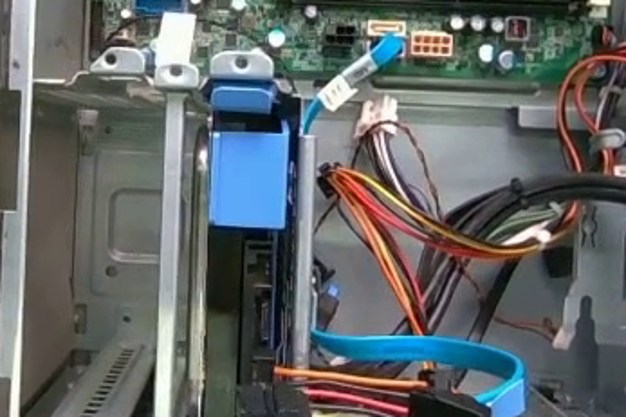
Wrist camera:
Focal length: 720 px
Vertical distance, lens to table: 35.2 centimetres.
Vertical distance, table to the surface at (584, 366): 0.0 centimetres.
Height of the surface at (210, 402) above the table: 15.2 centimetres.
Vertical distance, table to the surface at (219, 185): 15.6 centimetres.
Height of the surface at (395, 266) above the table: 6.7 centimetres.
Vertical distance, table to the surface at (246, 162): 15.5 centimetres.
